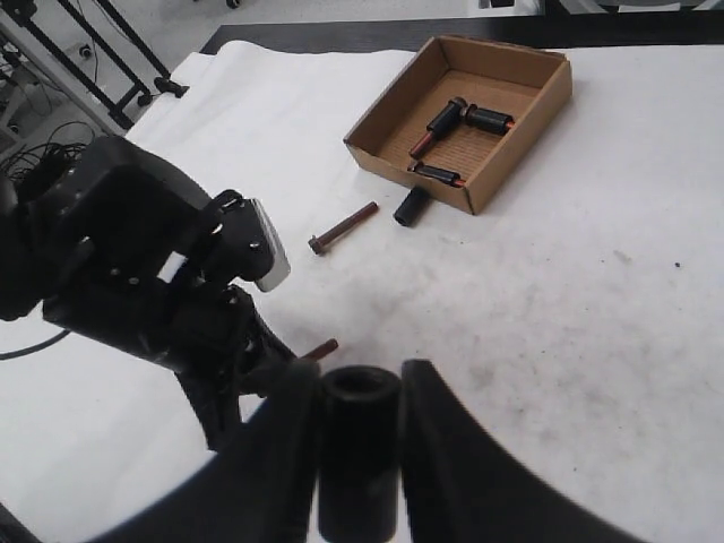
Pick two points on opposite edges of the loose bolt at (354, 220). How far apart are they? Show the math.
Physical size ≈ 7.4 cm
Edges: (312, 248), (377, 205)
Size in pixels = √((377 − 312)² + (248 − 205)²) = 78 px
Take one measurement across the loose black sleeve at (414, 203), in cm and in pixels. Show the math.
Physical size ≈ 3.9 cm
Edges: (399, 224), (425, 189)
Size in pixels = √((425 − 399)² + (224 − 189)²) = 44 px
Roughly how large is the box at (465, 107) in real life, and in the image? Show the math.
Physical size ≈ 16.9 cm
Edges: (404, 186), (514, 45)
Size in pixels = √((514 − 404)² + (186 − 45)²) = 179 px
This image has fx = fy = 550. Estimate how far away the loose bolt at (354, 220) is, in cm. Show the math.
Distance from the camera = focal length × physical size ÷ size in pixels = 550 × 7.4 ÷ 78 = 52.2 cm
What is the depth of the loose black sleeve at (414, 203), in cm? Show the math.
Distance from the camera = focal length × physical size ÷ size in pixels = 550 × 3.9 ÷ 44 = 48.8 cm
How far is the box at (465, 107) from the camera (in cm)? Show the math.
Distance from the camera = focal length × physical size ÷ size in pixels = 550 × 16.9 ÷ 179 = 51.9 cm
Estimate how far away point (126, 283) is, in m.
0.303
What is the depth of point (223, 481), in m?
0.071
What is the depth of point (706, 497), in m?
0.307
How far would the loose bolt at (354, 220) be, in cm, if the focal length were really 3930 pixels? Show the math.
Distance from the camera = focal length × physical size ÷ size in pixels = 3930 × 7.4 ÷ 78 = 372.8 cm
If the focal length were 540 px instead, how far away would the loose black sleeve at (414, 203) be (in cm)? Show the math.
Distance from the camera = focal length × physical size ÷ size in pixels = 540 × 3.9 ÷ 44 = 47.9 cm
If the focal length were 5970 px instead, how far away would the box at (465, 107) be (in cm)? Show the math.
Distance from the camera = focal length × physical size ÷ size in pixels = 5970 × 16.9 ÷ 179 = 563.6 cm
